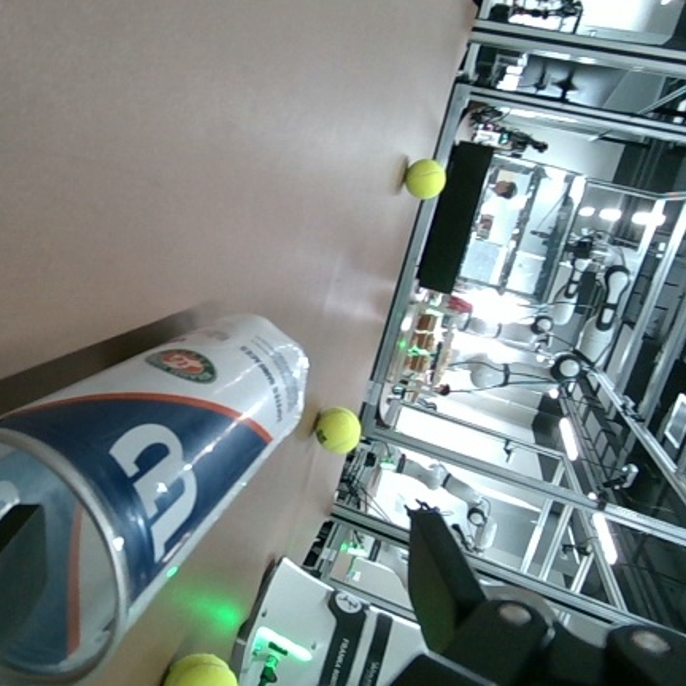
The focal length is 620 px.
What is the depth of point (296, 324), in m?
0.593
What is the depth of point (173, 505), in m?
0.189
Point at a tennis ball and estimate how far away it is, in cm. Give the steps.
Pixel: (337, 431)
Edge pixels: (337, 407), (337, 451)
Size in the image = 451 - 407 = 44 px
True size ≈ 6.5 cm
Distance = focal length × true size / size in the image = 620 × 6.5 / 44 = 91.6 cm
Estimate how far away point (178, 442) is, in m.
0.202
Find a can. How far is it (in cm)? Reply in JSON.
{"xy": [132, 456], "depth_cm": 18.2}
